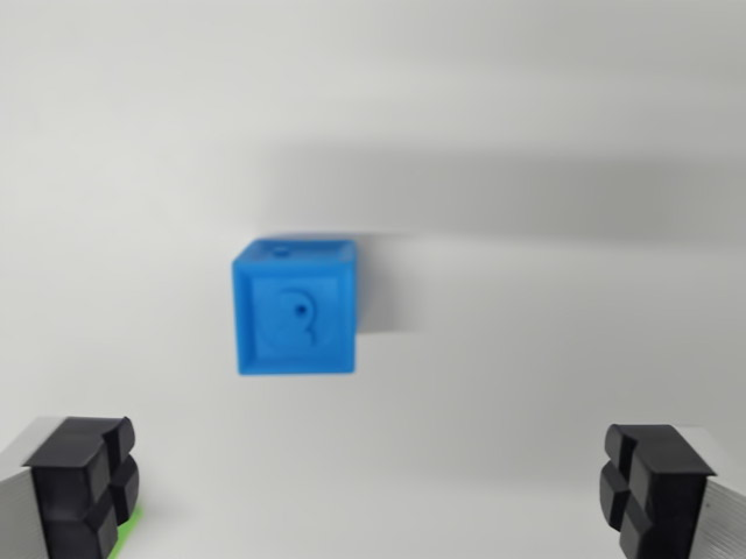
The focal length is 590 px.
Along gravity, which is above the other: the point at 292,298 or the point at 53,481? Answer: the point at 53,481
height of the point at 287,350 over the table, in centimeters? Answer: 4.8 cm
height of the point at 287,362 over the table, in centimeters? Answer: 4.8 cm
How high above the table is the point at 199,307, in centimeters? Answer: 0.0 cm
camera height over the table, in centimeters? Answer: 30.0 cm
